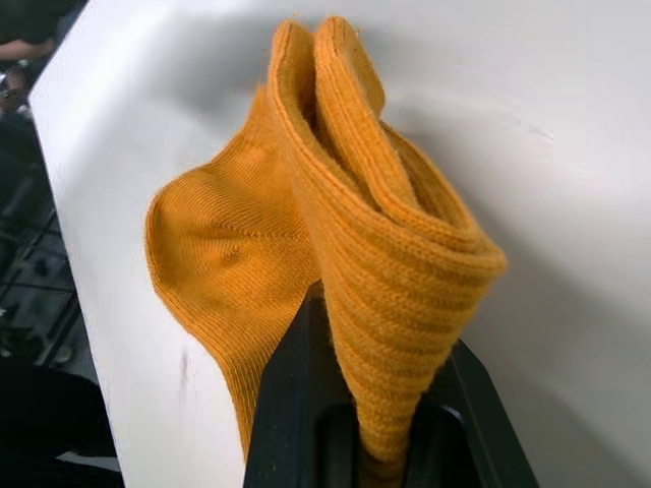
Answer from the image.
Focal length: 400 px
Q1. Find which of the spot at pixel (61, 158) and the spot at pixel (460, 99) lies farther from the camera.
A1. spot at pixel (61, 158)

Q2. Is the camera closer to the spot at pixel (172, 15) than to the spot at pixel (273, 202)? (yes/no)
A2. no

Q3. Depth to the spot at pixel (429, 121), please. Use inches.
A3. 4.7

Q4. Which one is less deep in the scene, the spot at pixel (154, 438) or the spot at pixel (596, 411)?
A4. spot at pixel (596, 411)

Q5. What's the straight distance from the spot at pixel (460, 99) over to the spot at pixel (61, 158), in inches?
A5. 13.7

